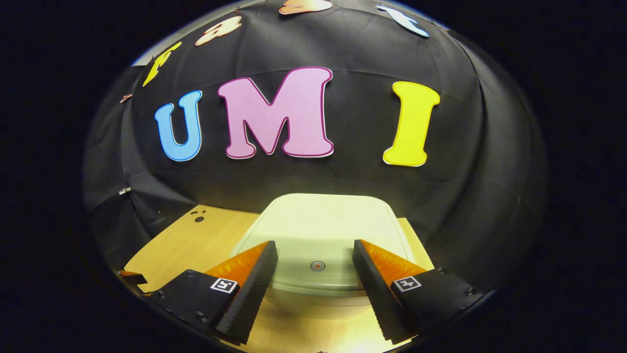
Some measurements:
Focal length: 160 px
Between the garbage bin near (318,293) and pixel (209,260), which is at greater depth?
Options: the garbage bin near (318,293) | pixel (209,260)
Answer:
pixel (209,260)
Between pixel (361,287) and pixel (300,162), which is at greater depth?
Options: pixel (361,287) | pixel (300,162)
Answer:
pixel (300,162)
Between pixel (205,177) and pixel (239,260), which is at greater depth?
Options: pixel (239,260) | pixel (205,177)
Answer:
pixel (205,177)
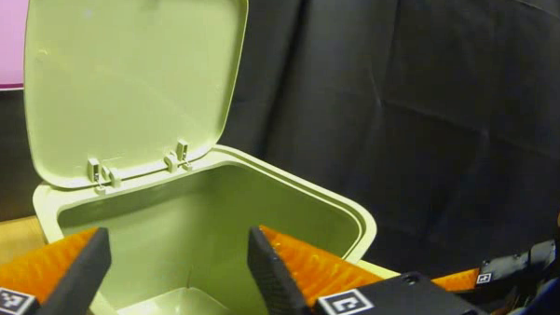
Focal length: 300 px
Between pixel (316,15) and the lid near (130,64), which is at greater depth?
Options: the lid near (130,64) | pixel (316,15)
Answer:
pixel (316,15)
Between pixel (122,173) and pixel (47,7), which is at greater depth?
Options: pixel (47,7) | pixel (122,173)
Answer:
pixel (122,173)
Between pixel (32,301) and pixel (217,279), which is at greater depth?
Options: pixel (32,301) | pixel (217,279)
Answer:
pixel (217,279)
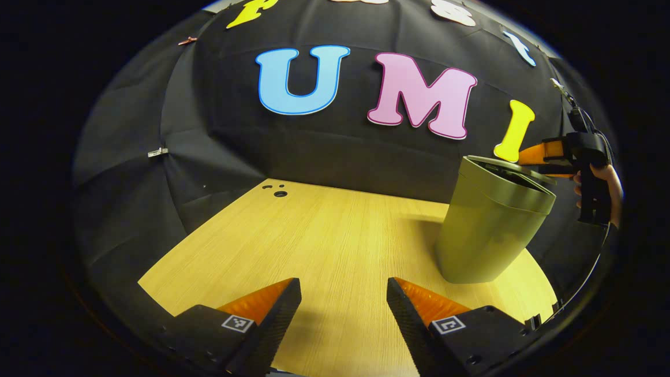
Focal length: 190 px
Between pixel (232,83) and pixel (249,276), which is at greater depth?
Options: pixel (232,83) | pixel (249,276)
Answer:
pixel (232,83)
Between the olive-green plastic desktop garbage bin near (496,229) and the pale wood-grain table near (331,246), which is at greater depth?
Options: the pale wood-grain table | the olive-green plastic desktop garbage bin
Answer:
the pale wood-grain table
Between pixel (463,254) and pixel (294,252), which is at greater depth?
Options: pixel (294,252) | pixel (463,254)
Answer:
pixel (294,252)
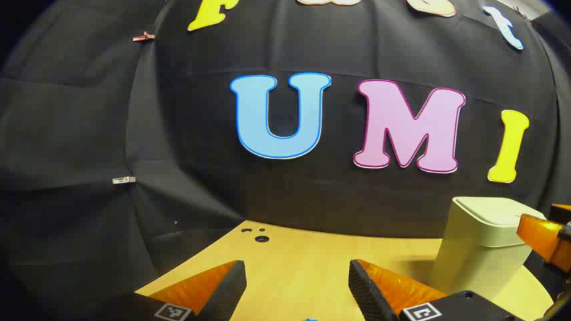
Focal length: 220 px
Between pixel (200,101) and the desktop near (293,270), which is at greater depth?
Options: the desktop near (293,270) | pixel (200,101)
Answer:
pixel (200,101)
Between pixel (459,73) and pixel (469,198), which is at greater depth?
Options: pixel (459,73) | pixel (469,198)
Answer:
pixel (459,73)
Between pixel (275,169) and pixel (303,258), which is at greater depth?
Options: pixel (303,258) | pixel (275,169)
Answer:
pixel (275,169)
